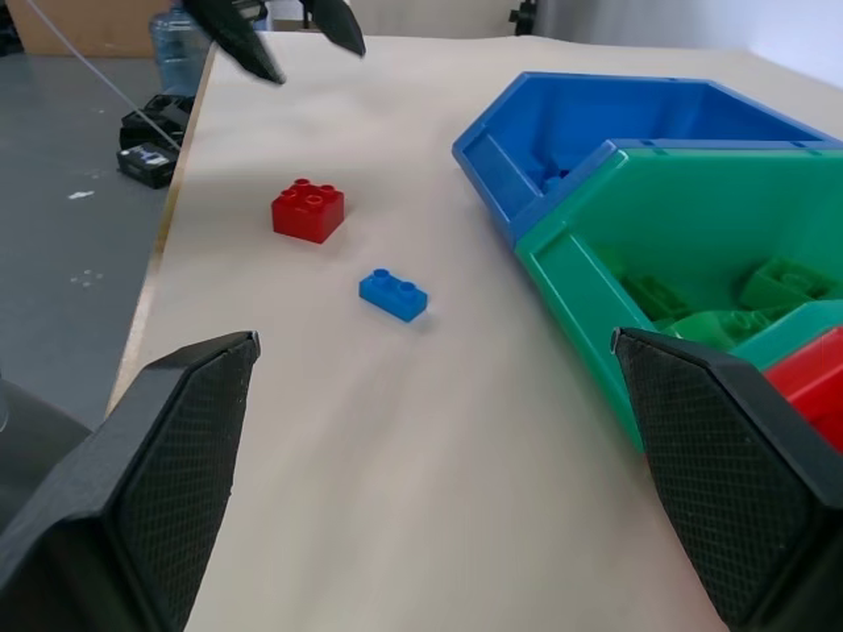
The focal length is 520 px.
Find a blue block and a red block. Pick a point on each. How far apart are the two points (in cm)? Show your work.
Blue block: pixel (393, 295), depth ≈ 25.2 cm
Red block: pixel (308, 211), depth ≈ 28.7 cm
Gap in the image plane ≈ 6.8 cm
Depth gap = 28.7 − 25.2 = 3.5 cm
Distance = √(gap in the image plane² + depth gap²) = √(6.8² + 3.5²) = 7.6 cm
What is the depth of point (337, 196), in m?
0.301
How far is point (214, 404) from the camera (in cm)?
7.8
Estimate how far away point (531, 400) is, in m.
0.215
